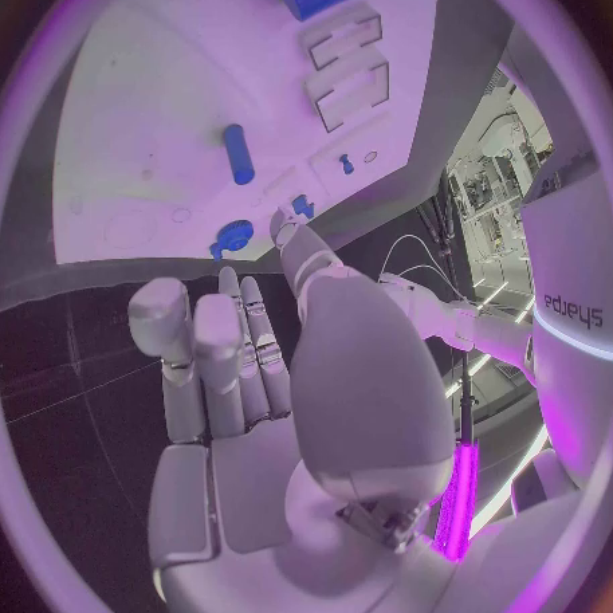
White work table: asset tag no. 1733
does the camera sit more than 0.9 metres from point (366, 208)
no

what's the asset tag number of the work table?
no. 1733

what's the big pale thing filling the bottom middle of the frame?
a robot hand

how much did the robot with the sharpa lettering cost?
Can't tell the price from a photo.

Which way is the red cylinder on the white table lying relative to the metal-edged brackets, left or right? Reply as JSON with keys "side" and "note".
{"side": "left", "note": "the cylinder is blue, not red"}

